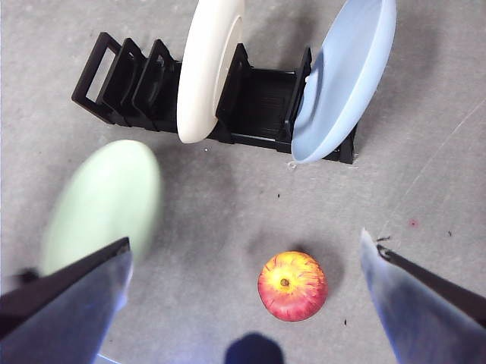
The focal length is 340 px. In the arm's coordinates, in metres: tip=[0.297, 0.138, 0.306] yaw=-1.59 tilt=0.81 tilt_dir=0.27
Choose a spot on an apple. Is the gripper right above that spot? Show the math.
Apple: pixel (292, 283)
Going straight down, the gripper lands at: (312, 293)
Error right in the picture: about -0.020 m
Error up in the picture: about 0.010 m
Picture right, in the arm's axes = (cos(yaw), sin(yaw)) = (cos(-1.59), sin(-1.59)) = (-0.019, -1.000)
Picture up, in the arm's axes = (-sin(yaw), cos(yaw)) = (1.000, -0.019)
Move = error right * picture right + error up * picture up = -0.020 * (-0.019, -1.000) + 0.010 * (1.000, -0.019) = (0.010, 0.020) m
Target = tip + move = (0.297, 0.138) + (0.010, 0.020) = (0.307, 0.158) m
Length of the move = sqrt(0.010^2 + 0.020^2) = 0.022 m
Lined up (within 0.02 m)? 0.022 >= 0.02, so no
